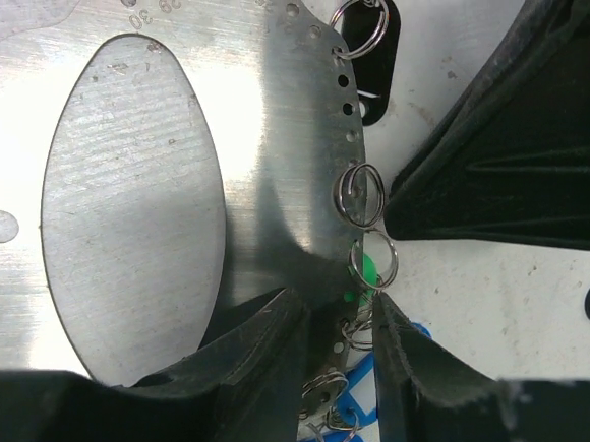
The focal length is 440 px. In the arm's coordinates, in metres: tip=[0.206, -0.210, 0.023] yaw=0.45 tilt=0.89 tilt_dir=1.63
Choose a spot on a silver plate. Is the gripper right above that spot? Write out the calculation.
Silver plate: at (250, 46)
Where the gripper would land: (321, 292)
Gap right in the picture ≈ -0.025 m
Gap up in the picture ≈ 0.083 m
Picture right, in the arm's axes = (cos(yaw), sin(yaw)) = (cos(0.45), sin(0.45)) = (0.900, 0.435)
Picture up, in the arm's axes = (-sin(yaw), cos(yaw)) = (-0.435, 0.900)
Move = gap right * picture right + gap up * picture up = -0.025 * (0.900, 0.435) + 0.083 * (-0.435, 0.900) = (-0.059, 0.064) m
Target = tip + move = (0.206, -0.210) + (-0.059, 0.064) = (0.147, -0.146) m
Length of the move = sqrt((-0.059)^2 + 0.064^2) = 0.087 m
Lined up (within 0.02 m)? 0.087 >= 0.02, so no
